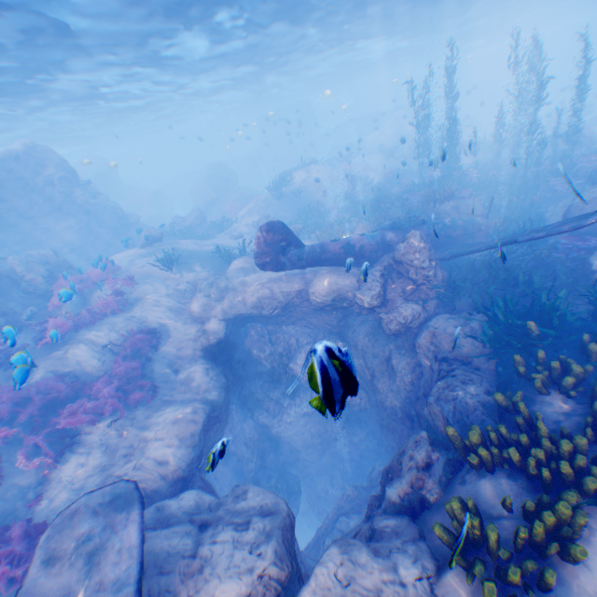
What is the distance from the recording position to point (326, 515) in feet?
36.2

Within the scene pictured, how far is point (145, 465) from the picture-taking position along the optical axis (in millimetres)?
8172

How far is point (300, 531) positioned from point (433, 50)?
62541mm

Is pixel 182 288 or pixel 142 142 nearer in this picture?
pixel 182 288

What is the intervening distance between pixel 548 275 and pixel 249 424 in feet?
43.4

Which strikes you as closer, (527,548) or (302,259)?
(527,548)

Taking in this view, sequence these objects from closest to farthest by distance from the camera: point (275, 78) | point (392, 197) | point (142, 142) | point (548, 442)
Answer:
point (548, 442) < point (392, 197) < point (275, 78) < point (142, 142)

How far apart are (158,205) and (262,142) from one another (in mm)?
21740

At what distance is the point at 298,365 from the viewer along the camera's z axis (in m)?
13.5

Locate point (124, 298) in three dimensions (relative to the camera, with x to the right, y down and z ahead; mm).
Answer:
(-8173, 22, 14023)

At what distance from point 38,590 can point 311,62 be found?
135 ft

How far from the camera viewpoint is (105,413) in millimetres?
9172

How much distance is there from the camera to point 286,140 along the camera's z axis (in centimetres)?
4869

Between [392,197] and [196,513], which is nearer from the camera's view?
[196,513]

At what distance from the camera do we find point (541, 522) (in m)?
3.71

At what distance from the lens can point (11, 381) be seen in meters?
9.91

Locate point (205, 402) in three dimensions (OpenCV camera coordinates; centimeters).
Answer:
(-300, 337, 966)

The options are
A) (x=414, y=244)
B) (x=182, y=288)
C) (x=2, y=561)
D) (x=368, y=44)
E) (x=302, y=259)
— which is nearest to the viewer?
(x=2, y=561)

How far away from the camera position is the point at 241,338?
49.3 feet

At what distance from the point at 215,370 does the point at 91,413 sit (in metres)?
4.14

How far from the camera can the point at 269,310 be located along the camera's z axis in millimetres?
13000

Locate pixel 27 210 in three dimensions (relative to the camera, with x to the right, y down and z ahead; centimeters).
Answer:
(-1753, -570, 1931)

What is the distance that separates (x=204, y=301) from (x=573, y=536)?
13.3 metres
